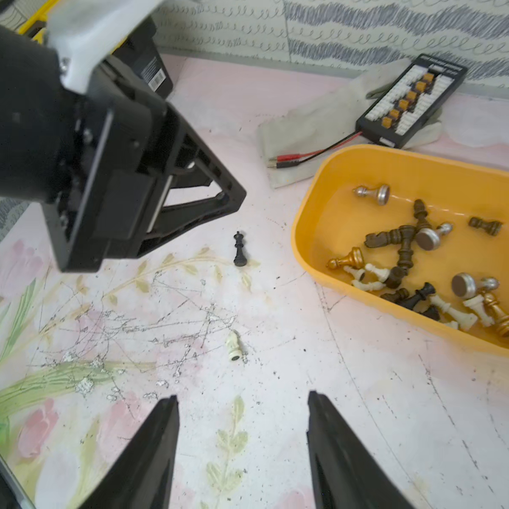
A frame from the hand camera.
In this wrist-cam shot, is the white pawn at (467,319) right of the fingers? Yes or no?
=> yes
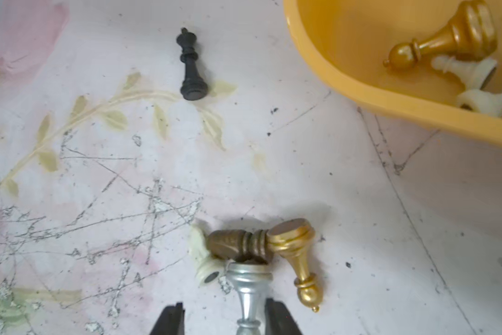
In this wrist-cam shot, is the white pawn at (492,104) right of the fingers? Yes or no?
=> yes
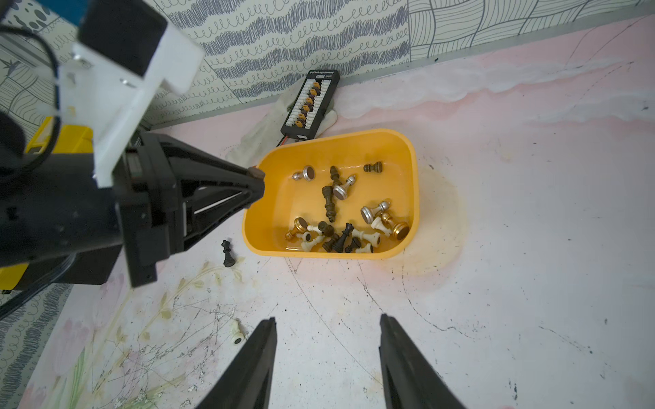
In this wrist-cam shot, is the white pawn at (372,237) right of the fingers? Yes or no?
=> yes
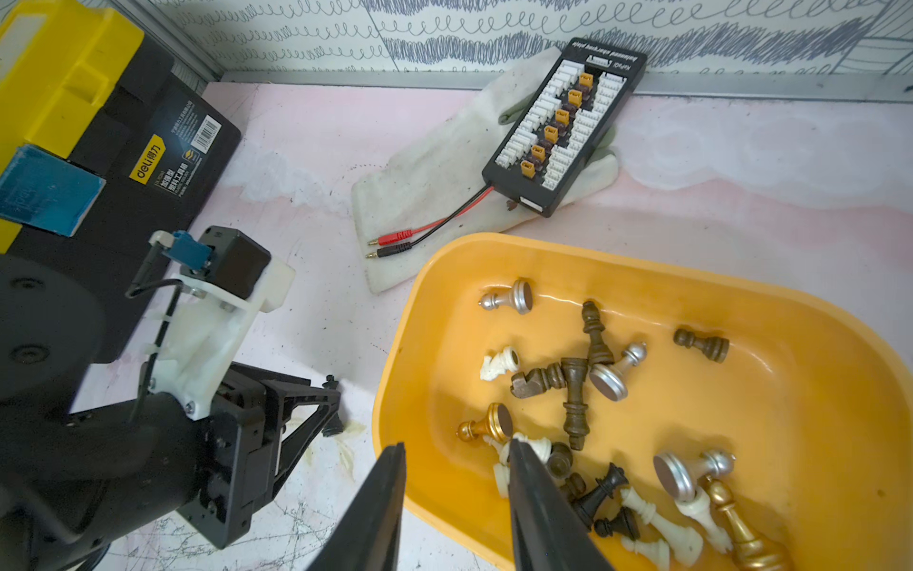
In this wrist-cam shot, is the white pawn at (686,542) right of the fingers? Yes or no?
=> yes
